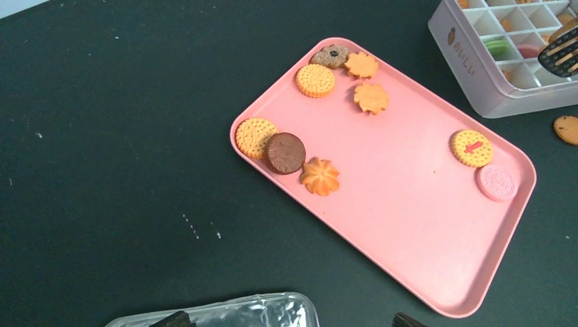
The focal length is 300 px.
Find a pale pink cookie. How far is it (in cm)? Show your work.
Pixel: (496, 184)
Endpoints: (487, 165), (504, 200)
Apparent span = √((504 − 487)² + (200 − 165)²) = 39 px
Actual span ≈ 4.3 cm
Depth = focal length × actual span / apparent span = 300 × 4.3 / 39 = 33.1 cm
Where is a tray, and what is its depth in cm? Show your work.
Pixel: (408, 209)
Endpoints: (282, 76), (504, 251)
Apparent span = √((504 − 282)² + (251 − 76)²) = 283 px
Actual span ≈ 30.8 cm
Depth = focal length × actual span / apparent span = 300 × 30.8 / 283 = 32.7 cm
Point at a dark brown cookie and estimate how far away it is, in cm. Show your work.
Pixel: (283, 158)
Endpoints: (264, 150), (305, 156)
Apparent span = √((305 − 264)² + (156 − 150)²) = 41 px
Actual span ≈ 4.3 cm
Depth = focal length × actual span / apparent span = 300 × 4.3 / 41 = 31.5 cm
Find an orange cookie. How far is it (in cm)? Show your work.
Pixel: (362, 65)
Endpoints: (347, 60), (376, 70)
Apparent span = √((376 − 347)² + (70 − 60)²) = 31 px
Actual span ≈ 3.9 cm
Depth = focal length × actual span / apparent span = 300 × 3.9 / 31 = 37.7 cm
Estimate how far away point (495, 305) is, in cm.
28.6
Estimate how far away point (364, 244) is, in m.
0.297
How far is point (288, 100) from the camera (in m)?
0.359
